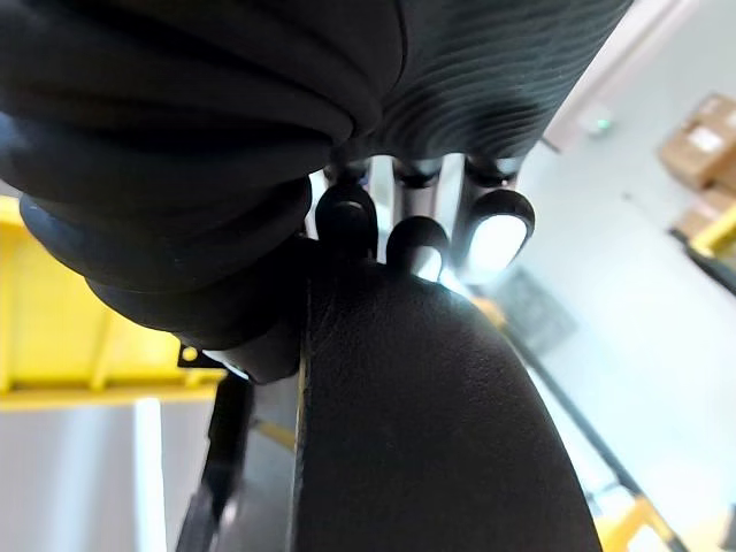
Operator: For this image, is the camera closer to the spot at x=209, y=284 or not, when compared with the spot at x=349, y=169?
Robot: yes
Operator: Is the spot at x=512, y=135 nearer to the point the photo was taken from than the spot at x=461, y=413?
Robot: no
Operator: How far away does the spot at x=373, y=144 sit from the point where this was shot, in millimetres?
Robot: 89 mm
